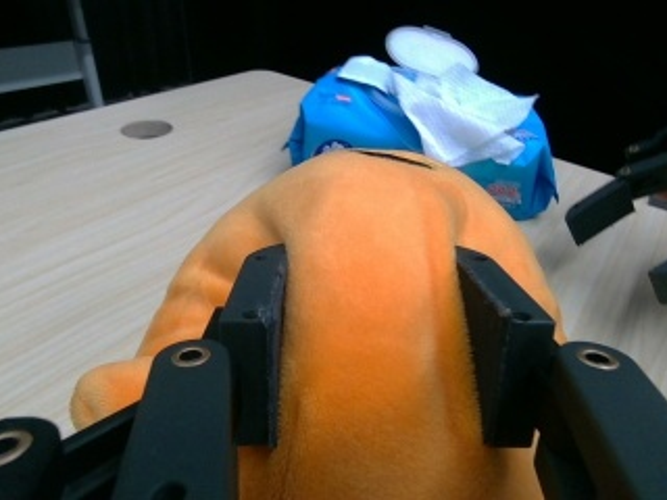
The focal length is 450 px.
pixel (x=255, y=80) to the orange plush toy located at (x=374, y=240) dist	22 in
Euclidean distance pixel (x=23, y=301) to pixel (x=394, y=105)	11 in
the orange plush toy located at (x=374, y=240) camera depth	4 in
